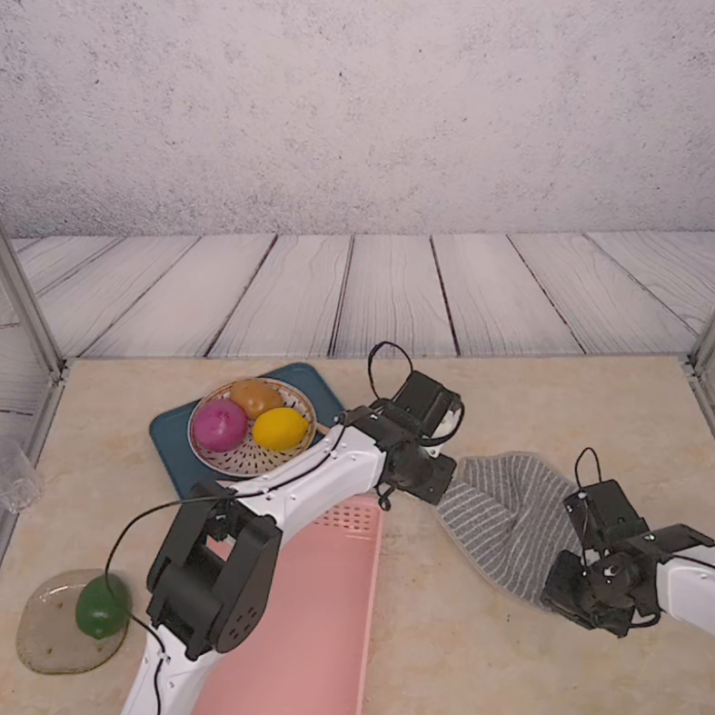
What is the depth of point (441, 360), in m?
1.254
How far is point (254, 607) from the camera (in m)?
0.595
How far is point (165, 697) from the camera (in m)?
0.602
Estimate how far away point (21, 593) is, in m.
0.944
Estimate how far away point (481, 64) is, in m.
0.891
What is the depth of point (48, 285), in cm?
115.3
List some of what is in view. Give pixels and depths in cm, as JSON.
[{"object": "purple toy fruit", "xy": [218, 424], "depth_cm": 105.7}, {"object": "brown toy fruit", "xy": [256, 396], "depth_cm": 111.5}, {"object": "green toy fruit", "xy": [103, 607], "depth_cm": 87.3}, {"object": "clear glass plate", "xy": [51, 638], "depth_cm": 89.5}, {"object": "yellow toy lemon", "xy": [283, 428], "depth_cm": 108.0}, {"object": "clear plastic cup", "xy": [3, 466], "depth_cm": 104.8}]
